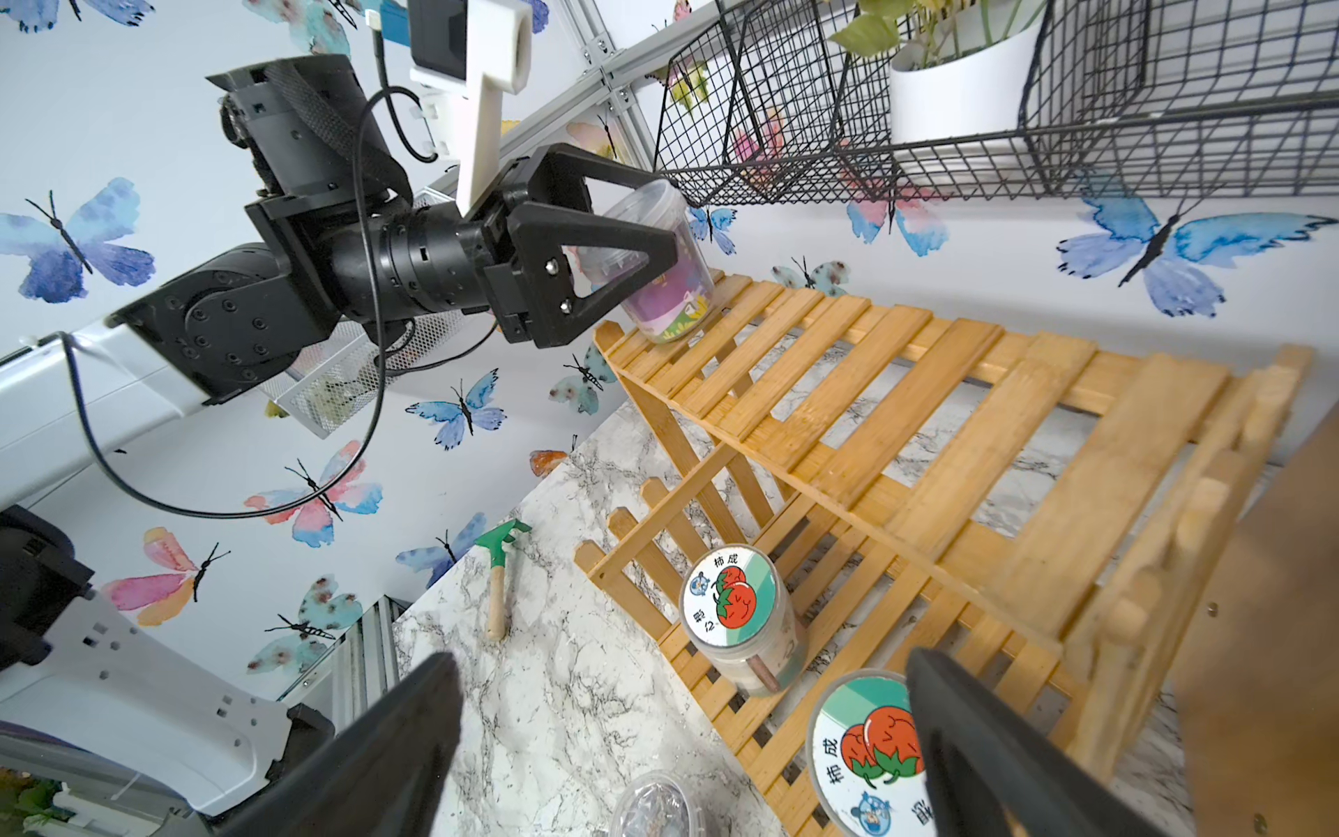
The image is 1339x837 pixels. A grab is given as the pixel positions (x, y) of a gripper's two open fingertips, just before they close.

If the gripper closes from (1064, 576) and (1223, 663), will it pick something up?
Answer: Yes

